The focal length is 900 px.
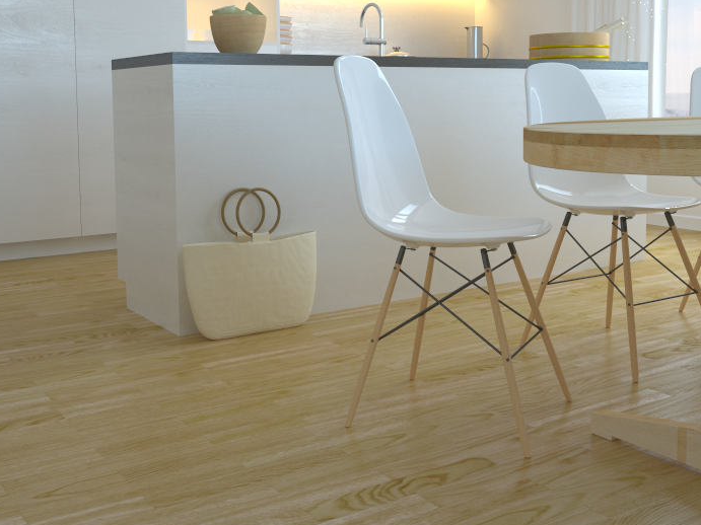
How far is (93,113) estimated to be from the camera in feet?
15.0

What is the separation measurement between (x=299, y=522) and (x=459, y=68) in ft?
7.48

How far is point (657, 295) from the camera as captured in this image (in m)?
3.59

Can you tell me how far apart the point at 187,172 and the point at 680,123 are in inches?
63.9

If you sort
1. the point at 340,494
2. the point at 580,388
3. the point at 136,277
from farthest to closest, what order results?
1. the point at 136,277
2. the point at 580,388
3. the point at 340,494

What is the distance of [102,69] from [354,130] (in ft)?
9.22

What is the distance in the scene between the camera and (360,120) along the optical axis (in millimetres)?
2237

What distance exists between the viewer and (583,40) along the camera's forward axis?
408 centimetres

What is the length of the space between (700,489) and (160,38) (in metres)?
3.70

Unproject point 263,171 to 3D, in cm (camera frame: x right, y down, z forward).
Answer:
(-31, -32, 313)

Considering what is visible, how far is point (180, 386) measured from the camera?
253 centimetres

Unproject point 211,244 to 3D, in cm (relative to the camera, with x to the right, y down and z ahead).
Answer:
(-45, -6, 293)

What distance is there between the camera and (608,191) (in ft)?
9.59

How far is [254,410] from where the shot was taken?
7.65 ft

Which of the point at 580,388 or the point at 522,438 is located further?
the point at 580,388

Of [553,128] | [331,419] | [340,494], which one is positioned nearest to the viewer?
[553,128]

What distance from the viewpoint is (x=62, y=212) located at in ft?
14.9

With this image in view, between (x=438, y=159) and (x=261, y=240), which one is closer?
(x=261, y=240)

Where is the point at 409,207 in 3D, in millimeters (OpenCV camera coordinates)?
(155, -146, 2367)

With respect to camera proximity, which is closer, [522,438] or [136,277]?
[522,438]

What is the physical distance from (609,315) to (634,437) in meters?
1.08

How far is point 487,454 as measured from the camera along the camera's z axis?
2044 mm

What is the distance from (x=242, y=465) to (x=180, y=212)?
47.5 inches
